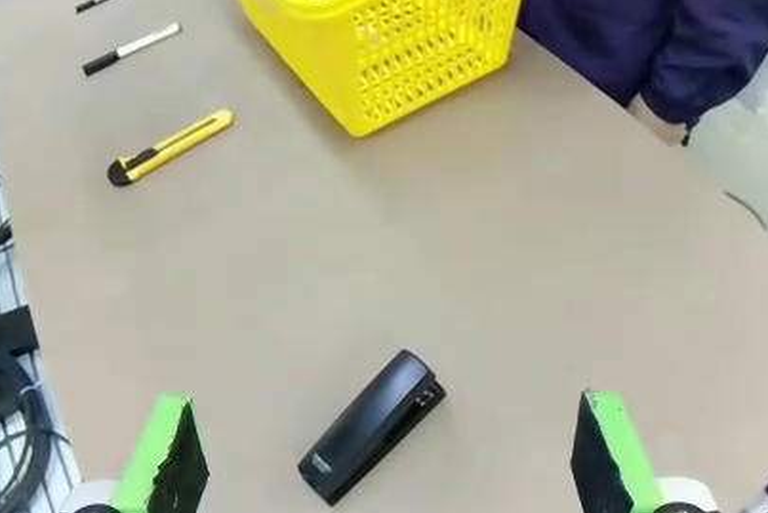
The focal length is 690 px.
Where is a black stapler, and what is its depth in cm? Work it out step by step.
Pixel: (403, 391)
Edges: (311, 484), (427, 368)
Apparent size = sqrt((427 - 311)**2 + (484 - 368)**2) = 164 px
Real size ~ 11.2 cm
Depth = focal length * real size / apparent size = 690 * 11.2 / 164 = 47.1 cm
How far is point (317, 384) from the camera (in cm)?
51.6
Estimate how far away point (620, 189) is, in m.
0.597
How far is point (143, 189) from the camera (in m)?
0.672
